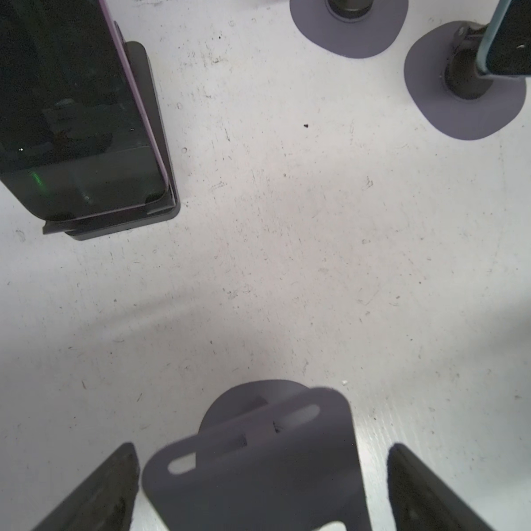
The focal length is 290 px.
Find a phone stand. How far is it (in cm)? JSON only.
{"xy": [354, 28], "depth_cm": 21.9}
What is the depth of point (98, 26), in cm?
10.4
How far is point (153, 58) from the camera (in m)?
0.21
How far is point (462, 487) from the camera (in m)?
0.17
